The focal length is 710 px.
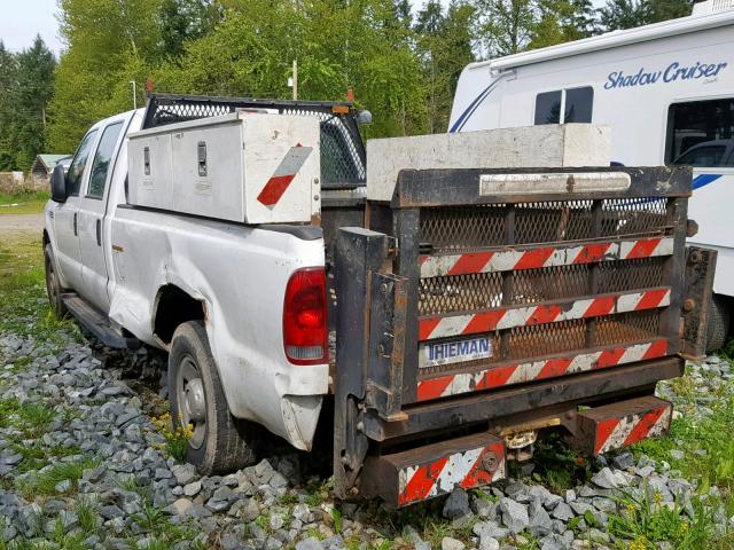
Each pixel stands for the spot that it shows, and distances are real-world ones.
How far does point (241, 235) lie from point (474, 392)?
4.12 feet

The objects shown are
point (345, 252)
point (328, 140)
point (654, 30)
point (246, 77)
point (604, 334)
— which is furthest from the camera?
point (246, 77)

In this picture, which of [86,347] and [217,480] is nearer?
[217,480]

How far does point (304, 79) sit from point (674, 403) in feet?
50.8

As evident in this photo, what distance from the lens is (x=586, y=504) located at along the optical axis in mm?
3564

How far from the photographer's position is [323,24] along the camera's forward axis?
19.6 metres

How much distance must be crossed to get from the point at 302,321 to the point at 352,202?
141cm

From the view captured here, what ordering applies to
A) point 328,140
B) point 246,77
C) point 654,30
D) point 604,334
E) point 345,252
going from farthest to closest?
point 246,77 > point 654,30 > point 328,140 > point 604,334 > point 345,252

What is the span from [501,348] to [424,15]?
2256 inches

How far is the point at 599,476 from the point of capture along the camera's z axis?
3760mm

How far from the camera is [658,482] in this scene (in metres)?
3.76

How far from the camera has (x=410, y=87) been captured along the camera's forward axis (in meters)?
20.4

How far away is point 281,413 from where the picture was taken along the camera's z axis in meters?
3.05

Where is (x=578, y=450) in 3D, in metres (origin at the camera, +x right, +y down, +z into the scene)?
(1.00, 0.84, 3.36)

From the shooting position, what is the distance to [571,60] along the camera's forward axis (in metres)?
7.66

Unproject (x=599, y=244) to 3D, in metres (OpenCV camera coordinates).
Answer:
(1.05, -0.14, 3.21)

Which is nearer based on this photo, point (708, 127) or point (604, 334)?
point (604, 334)

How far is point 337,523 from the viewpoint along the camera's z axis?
3.40m

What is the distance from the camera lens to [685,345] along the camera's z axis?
3.49 meters

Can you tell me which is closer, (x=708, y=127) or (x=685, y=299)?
(x=685, y=299)

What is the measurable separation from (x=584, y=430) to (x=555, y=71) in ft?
18.0

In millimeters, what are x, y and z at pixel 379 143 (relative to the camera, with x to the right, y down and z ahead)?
(75, -820, 4426)

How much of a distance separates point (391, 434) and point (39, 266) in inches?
425
